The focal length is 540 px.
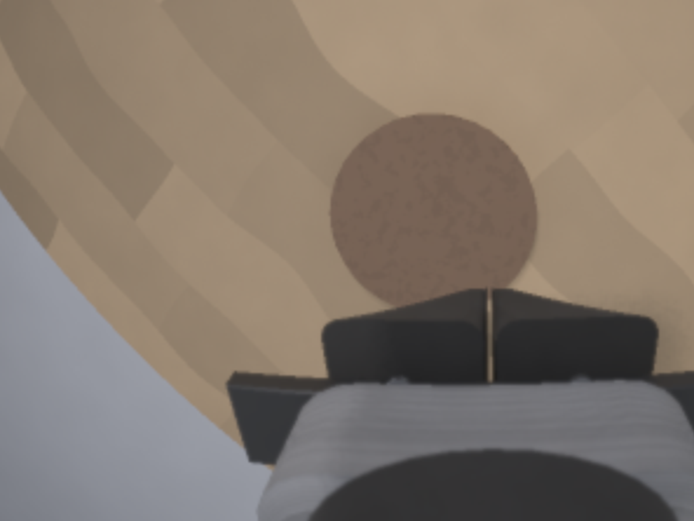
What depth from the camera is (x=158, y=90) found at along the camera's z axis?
0.765 ft

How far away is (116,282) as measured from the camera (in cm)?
27.7

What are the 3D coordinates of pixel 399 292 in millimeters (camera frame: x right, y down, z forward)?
(23, 14, 235)

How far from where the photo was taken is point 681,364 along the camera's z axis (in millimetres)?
222

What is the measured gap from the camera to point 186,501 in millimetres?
332

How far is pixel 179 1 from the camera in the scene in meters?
0.217

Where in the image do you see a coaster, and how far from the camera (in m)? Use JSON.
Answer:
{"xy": [432, 210], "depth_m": 0.219}

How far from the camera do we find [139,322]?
0.282 m

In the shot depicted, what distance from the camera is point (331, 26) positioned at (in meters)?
0.206

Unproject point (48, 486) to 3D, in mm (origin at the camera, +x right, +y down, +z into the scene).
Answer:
(-252, 184, 376)

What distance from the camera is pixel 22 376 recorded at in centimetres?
33.1
